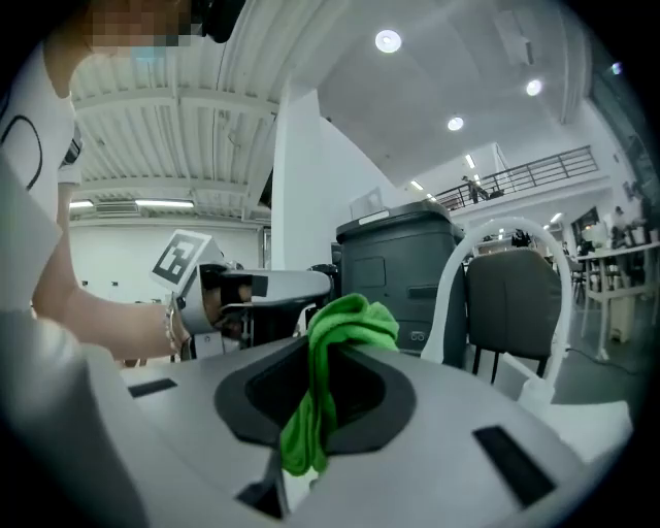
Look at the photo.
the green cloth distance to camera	9.6cm
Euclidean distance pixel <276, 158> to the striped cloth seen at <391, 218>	striped cloth not visible
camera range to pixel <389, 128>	350.8cm
